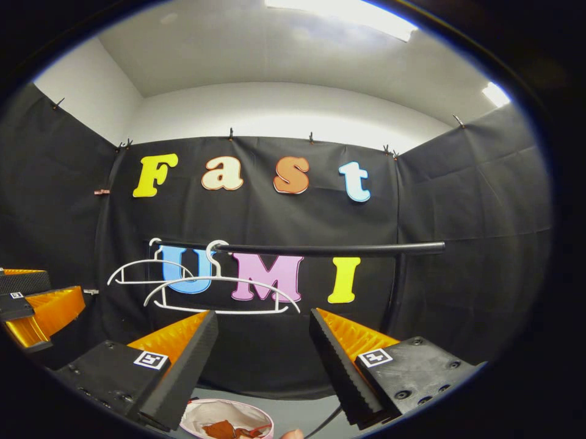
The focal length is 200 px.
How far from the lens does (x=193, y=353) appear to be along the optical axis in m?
0.074

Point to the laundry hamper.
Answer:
(202, 411)

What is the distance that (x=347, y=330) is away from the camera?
0.350 ft

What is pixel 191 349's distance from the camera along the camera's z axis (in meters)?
0.074

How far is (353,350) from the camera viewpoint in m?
0.080
